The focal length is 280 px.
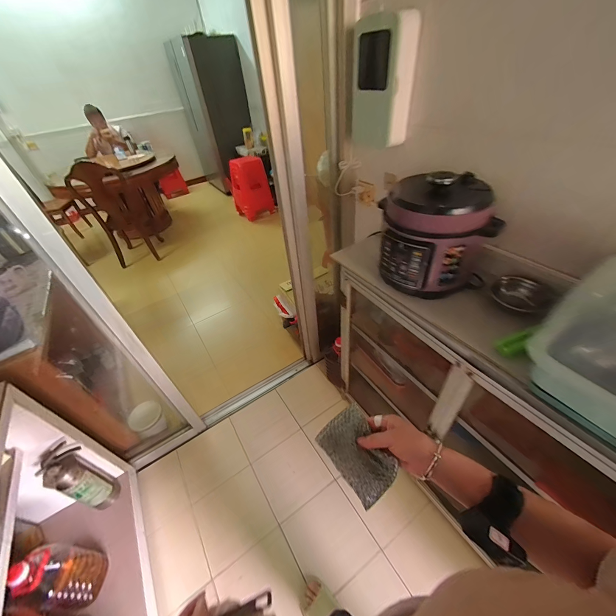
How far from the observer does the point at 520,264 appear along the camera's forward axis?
0.755 metres

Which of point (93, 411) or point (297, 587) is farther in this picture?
point (93, 411)

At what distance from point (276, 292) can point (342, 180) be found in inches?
45.62

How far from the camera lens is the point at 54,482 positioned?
0.896 metres

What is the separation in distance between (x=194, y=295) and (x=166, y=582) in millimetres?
1686

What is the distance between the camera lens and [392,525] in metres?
1.095

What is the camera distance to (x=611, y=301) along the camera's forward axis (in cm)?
41.1

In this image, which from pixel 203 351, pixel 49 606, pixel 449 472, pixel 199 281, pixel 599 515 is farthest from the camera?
pixel 199 281

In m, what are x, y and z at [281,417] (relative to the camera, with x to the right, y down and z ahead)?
(-0.141, 0.594, 1.497)

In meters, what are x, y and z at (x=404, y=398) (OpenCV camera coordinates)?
(0.367, 0.346, 1.056)

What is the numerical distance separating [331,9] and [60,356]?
1896mm

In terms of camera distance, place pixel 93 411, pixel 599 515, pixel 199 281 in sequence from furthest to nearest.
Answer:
pixel 199 281 > pixel 93 411 > pixel 599 515

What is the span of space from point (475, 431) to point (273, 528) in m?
0.870

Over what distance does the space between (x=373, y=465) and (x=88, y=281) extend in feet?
2.971

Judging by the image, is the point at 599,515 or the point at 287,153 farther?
the point at 287,153

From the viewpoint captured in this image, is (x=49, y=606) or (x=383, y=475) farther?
(x=49, y=606)

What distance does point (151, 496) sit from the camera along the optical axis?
1.198 meters

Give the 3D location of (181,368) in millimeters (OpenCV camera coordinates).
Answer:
(-773, 367, 1687)

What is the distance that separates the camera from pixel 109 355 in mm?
1649

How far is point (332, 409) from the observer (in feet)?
5.019

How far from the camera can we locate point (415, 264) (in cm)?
69.4

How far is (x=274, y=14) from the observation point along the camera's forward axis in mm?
734

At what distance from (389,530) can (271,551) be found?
46.3 cm
